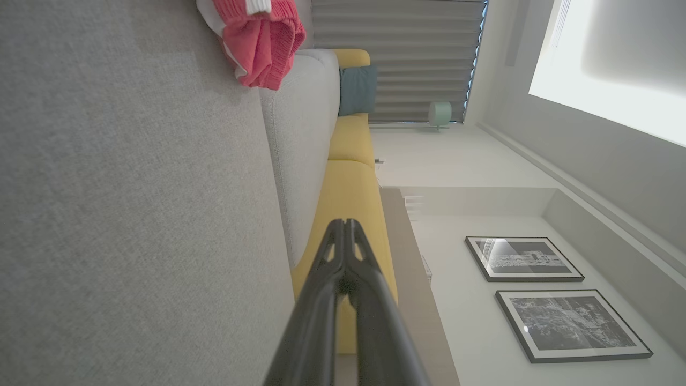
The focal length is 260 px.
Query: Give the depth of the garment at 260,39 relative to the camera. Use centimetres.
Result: 23.6
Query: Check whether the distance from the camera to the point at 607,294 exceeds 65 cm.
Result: Yes.
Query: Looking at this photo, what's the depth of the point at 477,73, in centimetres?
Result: 342.6
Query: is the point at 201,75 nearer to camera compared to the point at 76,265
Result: No.
